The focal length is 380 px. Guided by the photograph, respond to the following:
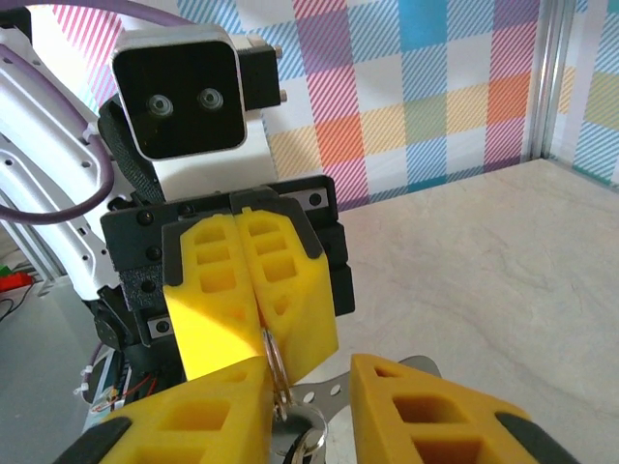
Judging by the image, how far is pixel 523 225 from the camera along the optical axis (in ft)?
1.960

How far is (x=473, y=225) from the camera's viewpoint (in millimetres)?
622

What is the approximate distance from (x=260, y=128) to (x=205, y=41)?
4.2 cm

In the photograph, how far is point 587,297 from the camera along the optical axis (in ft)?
1.506

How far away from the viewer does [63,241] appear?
1.236 feet

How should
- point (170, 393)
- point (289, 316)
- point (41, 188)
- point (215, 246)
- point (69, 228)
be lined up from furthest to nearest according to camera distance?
point (69, 228), point (41, 188), point (215, 246), point (289, 316), point (170, 393)

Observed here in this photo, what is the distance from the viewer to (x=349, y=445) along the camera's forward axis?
36.7 cm

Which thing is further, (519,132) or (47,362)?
(519,132)

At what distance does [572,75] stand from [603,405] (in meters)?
0.609

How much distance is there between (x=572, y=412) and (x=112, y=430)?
0.429m

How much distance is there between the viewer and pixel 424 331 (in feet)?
1.526

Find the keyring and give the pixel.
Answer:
(276, 361)

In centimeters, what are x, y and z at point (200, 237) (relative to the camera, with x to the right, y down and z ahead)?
(-3.6, 0.1, 13.1)

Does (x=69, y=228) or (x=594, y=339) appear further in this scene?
(x=594, y=339)

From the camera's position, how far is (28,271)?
0.756 meters

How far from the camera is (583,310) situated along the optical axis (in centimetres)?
44.4

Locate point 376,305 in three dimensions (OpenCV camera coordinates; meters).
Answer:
(0.097, 0.098, 0.514)

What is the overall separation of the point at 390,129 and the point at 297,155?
188 mm
